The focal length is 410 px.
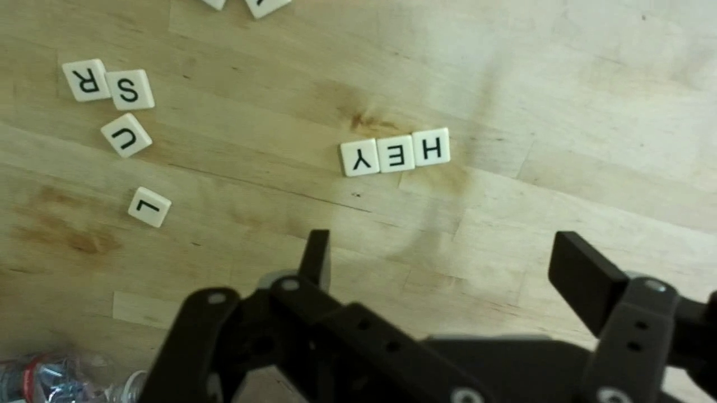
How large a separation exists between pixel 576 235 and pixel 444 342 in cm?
8.4

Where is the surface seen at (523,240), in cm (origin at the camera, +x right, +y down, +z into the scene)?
(9.5, 2.2, 24.1)

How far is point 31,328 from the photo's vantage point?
27.3 centimetres

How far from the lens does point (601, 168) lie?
22.2 cm

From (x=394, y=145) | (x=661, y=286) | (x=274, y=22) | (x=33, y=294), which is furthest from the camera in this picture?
(x=33, y=294)

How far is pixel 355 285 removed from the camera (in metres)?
0.256

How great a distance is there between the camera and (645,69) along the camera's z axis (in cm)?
20.0

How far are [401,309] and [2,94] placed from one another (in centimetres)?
24.7

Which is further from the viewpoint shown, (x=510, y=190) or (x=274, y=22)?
(x=510, y=190)

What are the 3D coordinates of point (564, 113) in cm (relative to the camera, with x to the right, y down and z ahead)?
(10.3, -4.6, 20.9)

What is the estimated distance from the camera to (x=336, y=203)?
23.3 centimetres

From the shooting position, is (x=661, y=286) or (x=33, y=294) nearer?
(x=661, y=286)

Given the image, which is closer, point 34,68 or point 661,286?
point 661,286

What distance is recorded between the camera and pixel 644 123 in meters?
0.211

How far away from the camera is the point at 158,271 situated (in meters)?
0.253

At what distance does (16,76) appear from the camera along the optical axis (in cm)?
20.5

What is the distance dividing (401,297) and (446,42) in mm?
151

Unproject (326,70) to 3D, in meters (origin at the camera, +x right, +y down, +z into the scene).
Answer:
(-0.017, -0.065, 0.202)

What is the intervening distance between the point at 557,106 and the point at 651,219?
91 millimetres

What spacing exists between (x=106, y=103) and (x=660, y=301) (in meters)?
0.244

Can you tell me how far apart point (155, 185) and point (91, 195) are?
3.8 cm

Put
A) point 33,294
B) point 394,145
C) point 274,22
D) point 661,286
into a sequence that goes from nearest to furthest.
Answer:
point 661,286
point 274,22
point 394,145
point 33,294

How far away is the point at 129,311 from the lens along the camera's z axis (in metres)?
0.266
